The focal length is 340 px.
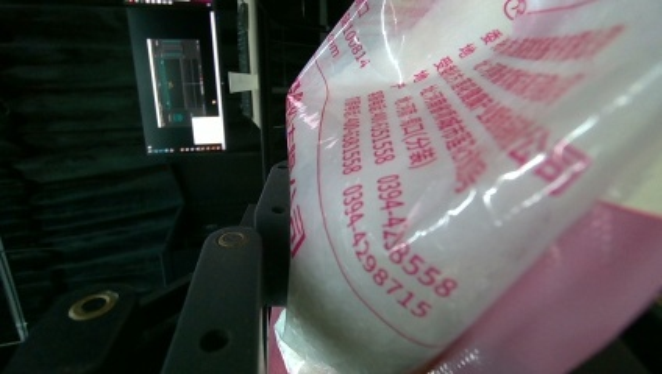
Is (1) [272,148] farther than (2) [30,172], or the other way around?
(2) [30,172]

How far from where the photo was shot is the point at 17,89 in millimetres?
1914

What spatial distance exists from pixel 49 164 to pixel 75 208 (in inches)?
11.67

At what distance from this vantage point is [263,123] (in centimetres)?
129.1

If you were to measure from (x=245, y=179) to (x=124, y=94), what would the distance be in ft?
2.926

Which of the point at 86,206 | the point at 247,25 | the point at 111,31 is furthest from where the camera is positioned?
the point at 86,206

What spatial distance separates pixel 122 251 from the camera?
86.89 inches

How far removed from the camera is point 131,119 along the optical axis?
205.7 centimetres

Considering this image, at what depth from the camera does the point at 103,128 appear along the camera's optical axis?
2039 millimetres

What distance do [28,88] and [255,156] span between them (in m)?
1.333

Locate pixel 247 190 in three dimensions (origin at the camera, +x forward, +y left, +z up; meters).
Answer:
(2.073, 0.510, -0.023)

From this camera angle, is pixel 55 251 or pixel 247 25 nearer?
pixel 247 25

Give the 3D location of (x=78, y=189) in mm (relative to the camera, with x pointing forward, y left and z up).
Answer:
(2079, 1559, -14)

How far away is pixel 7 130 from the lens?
76.42 inches

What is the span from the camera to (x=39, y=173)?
2.018 metres

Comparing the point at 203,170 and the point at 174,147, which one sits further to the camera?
the point at 203,170

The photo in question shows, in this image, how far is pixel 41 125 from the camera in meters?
1.971

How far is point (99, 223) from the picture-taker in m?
2.145

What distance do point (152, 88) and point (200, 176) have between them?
549 mm

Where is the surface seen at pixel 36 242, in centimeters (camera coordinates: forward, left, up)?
(209.0, 183.0, -34.4)

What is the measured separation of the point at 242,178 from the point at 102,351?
2.061 m

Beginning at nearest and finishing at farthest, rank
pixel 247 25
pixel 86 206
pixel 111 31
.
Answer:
1. pixel 247 25
2. pixel 111 31
3. pixel 86 206

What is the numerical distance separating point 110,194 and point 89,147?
0.306 m
